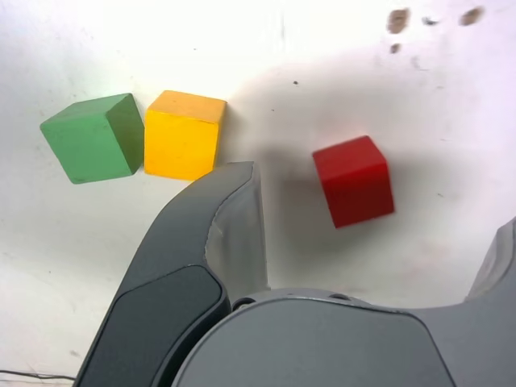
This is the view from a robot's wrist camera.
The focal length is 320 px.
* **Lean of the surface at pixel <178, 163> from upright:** 89°
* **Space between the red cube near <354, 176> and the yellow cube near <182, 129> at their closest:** 6.3 cm
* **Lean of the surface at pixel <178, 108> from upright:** 0°
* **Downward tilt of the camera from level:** 57°
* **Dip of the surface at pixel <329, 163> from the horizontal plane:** 88°
